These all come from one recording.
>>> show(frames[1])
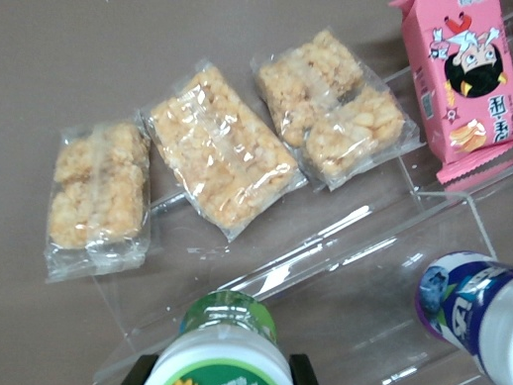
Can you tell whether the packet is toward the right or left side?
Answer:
left
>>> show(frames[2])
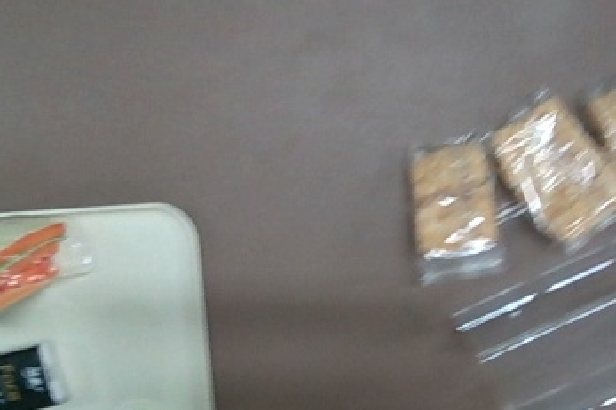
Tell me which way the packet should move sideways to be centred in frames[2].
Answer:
left
